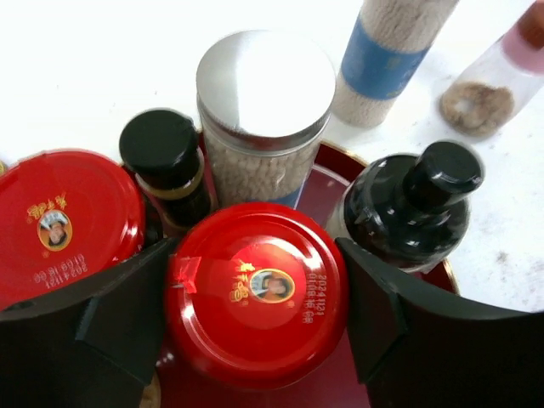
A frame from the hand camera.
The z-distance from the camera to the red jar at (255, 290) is 0.114 metres.
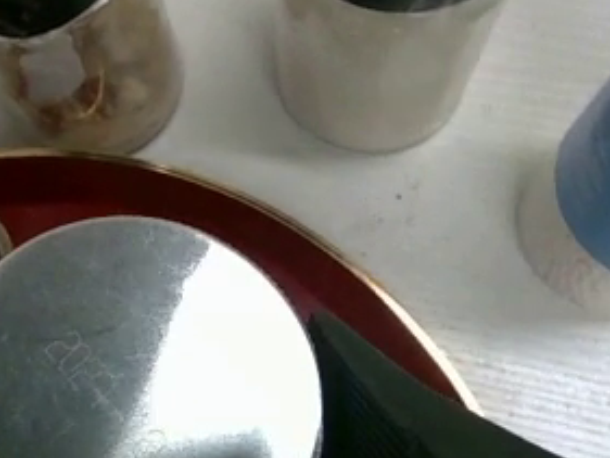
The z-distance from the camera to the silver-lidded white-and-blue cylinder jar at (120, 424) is 0.109 metres.
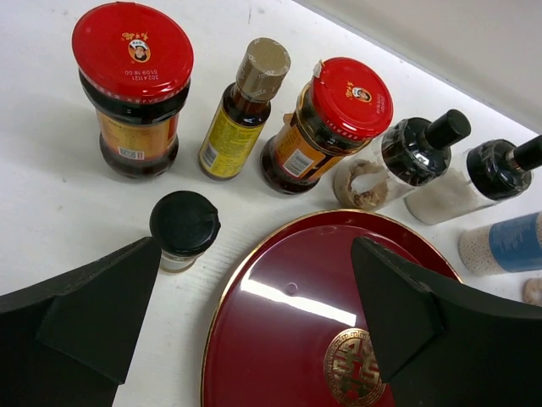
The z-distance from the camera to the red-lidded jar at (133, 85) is 0.180 metres.
